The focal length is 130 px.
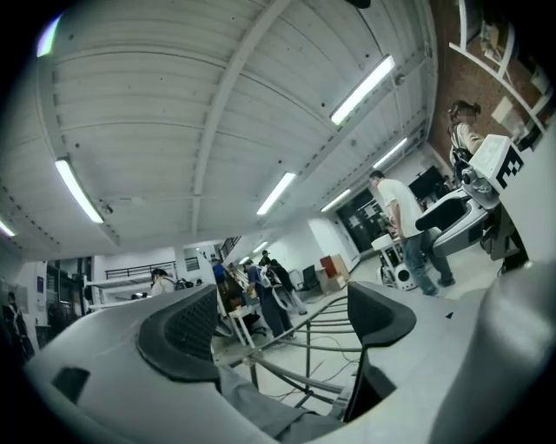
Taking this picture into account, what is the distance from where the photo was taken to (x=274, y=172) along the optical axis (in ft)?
8.128

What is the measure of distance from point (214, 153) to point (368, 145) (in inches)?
136.88

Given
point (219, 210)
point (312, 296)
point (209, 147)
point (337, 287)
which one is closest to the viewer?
point (209, 147)

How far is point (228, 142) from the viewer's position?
155.1 cm

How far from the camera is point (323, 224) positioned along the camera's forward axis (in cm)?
487.4

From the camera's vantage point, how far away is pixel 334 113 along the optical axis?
1291mm

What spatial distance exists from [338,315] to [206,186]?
10.705 feet

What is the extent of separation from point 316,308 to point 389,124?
187.38 inches

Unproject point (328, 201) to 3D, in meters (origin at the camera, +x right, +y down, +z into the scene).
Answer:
(1.652, -0.698, 4.455)

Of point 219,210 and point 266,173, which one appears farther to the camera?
point 219,210

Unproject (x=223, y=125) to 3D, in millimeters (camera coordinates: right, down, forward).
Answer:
(-713, -1180, 1315)

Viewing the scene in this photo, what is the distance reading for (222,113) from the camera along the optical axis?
117.9 cm

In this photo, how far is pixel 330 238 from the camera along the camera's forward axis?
4654 mm

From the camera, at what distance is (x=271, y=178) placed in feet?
8.508

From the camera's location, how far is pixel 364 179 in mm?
3969

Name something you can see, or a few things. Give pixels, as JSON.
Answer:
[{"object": "grey garment", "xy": [261, 416]}]

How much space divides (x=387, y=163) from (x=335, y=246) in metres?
3.592

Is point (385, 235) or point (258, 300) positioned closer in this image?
point (385, 235)
